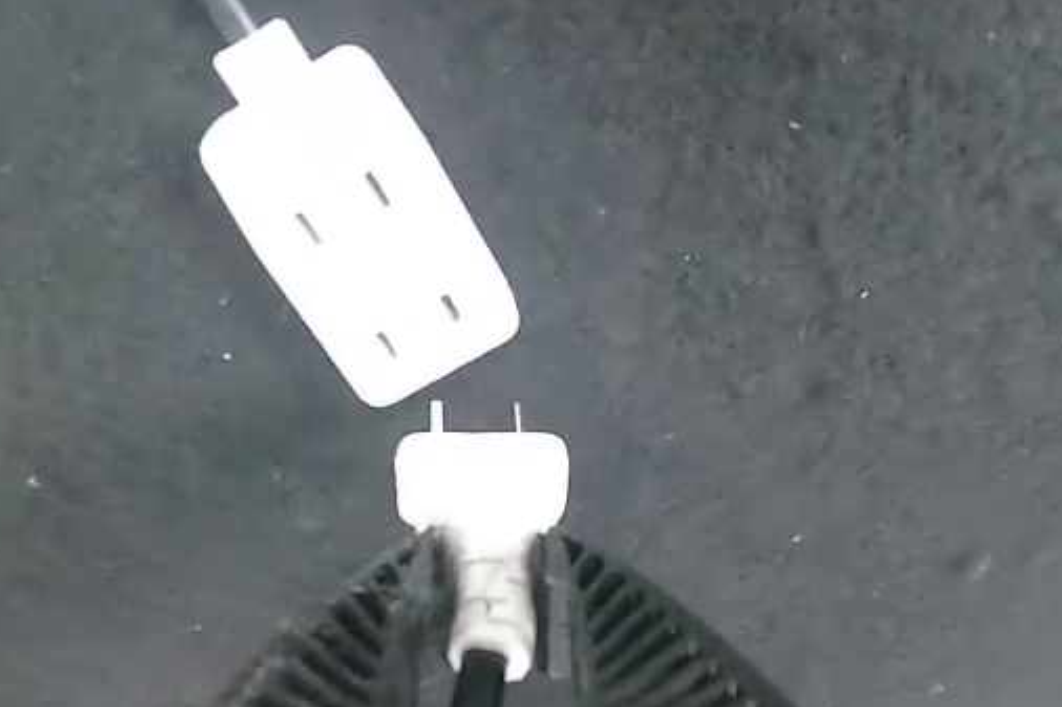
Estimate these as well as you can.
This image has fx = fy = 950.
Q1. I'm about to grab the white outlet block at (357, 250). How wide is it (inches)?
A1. 1.2 in.

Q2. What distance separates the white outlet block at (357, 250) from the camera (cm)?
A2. 14.5 cm.

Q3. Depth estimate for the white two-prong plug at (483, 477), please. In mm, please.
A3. 138 mm.

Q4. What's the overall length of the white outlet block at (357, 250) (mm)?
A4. 58 mm.

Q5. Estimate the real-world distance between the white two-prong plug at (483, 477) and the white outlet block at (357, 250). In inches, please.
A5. 1.6 in.

